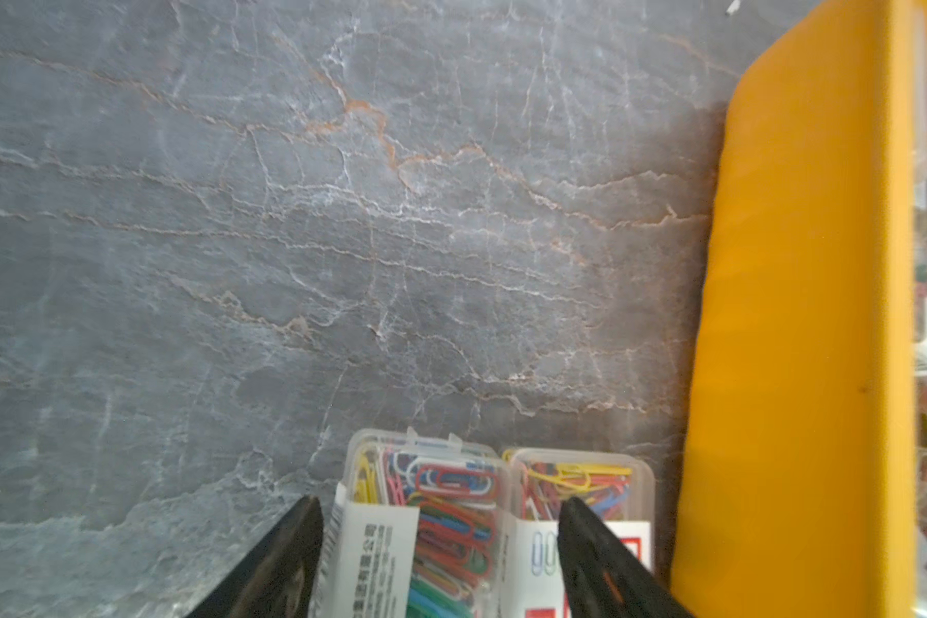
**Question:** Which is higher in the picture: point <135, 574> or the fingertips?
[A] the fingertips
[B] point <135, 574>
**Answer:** A

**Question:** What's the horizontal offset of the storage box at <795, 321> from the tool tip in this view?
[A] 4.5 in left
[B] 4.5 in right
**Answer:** B

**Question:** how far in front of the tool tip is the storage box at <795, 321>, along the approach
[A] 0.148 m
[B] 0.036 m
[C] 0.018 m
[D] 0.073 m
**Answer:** B

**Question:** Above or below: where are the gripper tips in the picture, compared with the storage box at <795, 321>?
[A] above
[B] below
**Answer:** B

